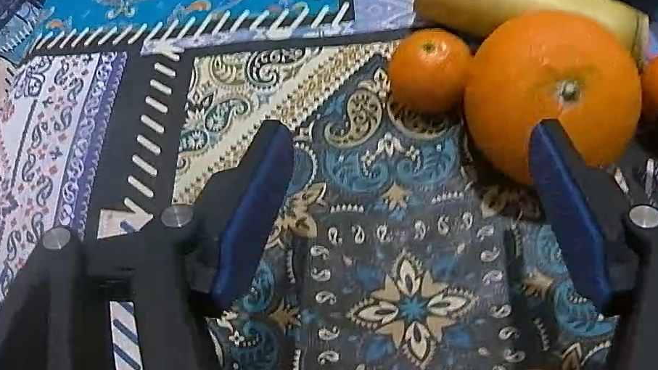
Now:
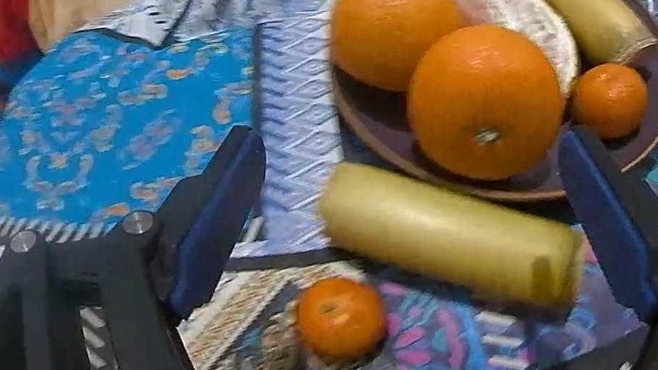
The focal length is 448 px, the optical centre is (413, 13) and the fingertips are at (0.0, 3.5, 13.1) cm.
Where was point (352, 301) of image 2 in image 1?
[448, 45]
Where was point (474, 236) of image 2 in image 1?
[550, 3]
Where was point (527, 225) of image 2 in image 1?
[594, 1]
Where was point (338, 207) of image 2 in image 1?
out of view
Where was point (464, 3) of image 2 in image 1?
out of view
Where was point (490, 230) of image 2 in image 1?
[562, 0]
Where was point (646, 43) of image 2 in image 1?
out of view
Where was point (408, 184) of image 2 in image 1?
out of view
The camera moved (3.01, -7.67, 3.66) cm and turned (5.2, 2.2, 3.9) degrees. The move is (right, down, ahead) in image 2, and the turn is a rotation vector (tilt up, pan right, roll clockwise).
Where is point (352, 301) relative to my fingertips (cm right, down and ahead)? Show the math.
In image 1: (448, 45)
Lens distortion: too large to triangulate
Estimated depth ≈ 13.4 cm
Right of the camera ≈ -2.2 cm
Down from the camera ≈ 10.2 cm
From the fingertips = (right, down, depth) − fingertips = (-2.2, 10.2, 13.4) − (0.0, 3.5, 13.1) = (-2.2, 6.7, 0.3) cm
Is that point where the fingertips would close? no
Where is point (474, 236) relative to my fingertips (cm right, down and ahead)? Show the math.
In image 1: (550, 3)
Lens distortion: too large to triangulate
Estimated depth ≈ 14.9 cm
Right of the camera ≈ 2.3 cm
Down from the camera ≈ 8.2 cm
From the fingertips = (right, down, depth) − fingertips = (2.3, 8.2, 14.9) − (0.0, 3.5, 13.1) = (2.3, 4.7, 1.8) cm
Is that point where the fingertips would close? no
